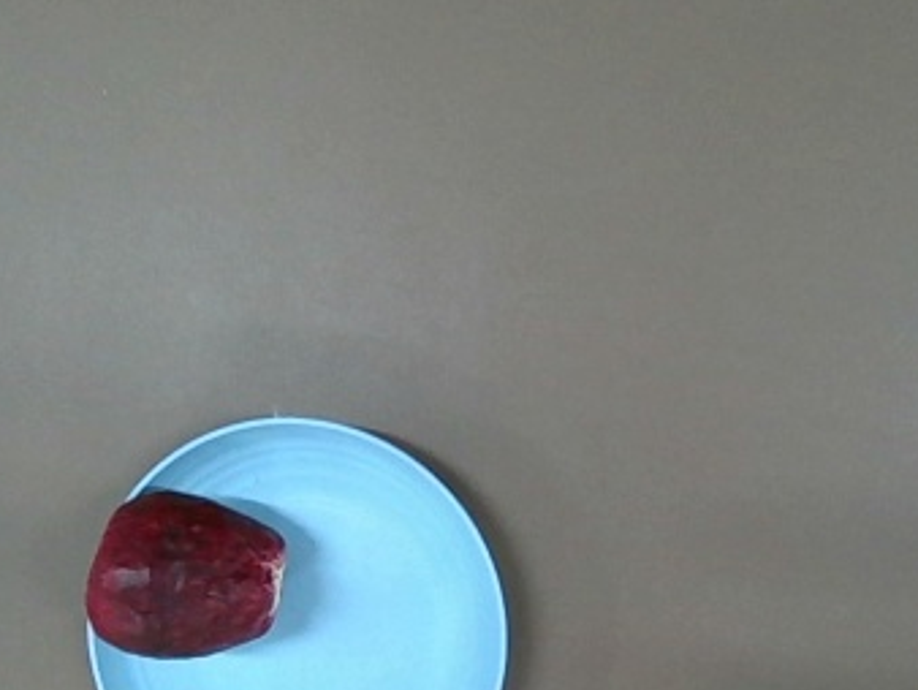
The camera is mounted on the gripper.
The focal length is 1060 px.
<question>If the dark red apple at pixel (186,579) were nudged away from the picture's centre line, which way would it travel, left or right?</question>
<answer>left</answer>
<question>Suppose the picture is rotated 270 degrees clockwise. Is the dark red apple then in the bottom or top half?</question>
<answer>bottom</answer>
